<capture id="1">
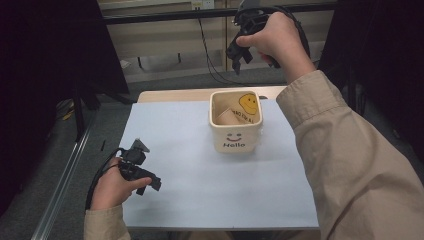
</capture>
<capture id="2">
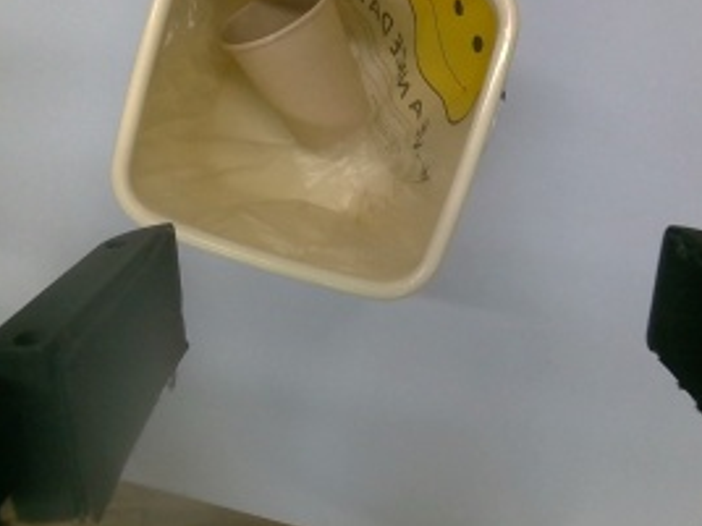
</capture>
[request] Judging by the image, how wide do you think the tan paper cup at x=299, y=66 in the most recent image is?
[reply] The tan paper cup at x=299, y=66 in the most recent image: about 64 mm.
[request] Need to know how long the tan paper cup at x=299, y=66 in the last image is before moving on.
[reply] It measures roughly 99 mm.
